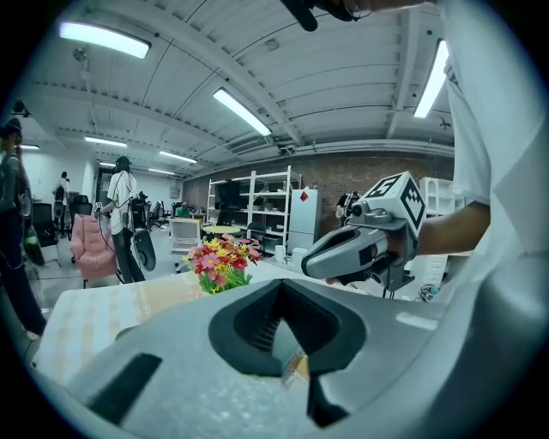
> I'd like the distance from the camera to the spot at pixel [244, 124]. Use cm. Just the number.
250
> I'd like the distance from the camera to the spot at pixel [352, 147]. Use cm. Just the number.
226
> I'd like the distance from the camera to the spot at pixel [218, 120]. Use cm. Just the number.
228
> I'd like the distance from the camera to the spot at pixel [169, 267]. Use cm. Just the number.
178
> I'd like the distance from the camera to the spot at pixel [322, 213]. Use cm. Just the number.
290
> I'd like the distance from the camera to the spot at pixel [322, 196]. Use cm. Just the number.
281
